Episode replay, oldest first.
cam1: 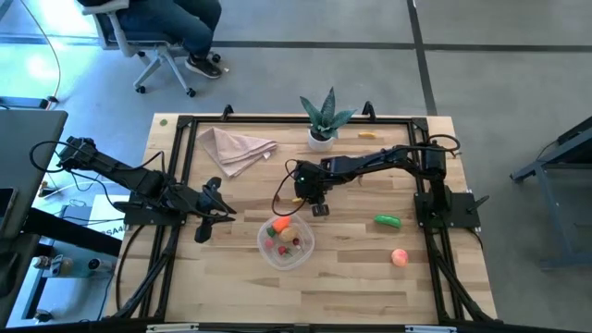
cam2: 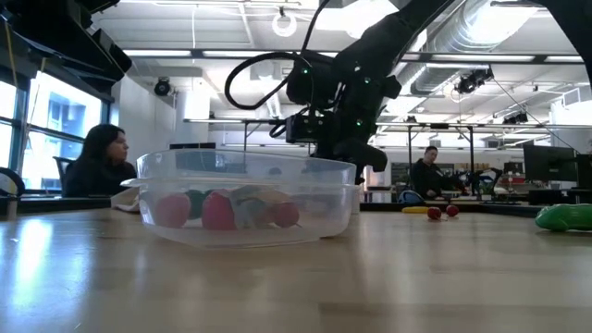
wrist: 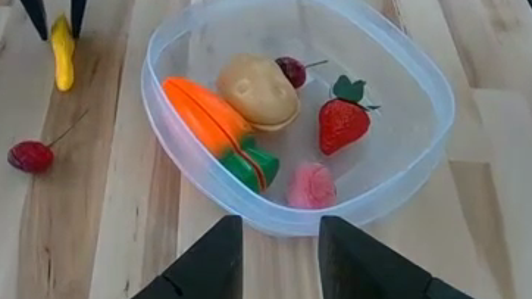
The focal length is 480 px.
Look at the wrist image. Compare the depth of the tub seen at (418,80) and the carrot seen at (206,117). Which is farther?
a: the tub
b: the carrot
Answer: a: the tub
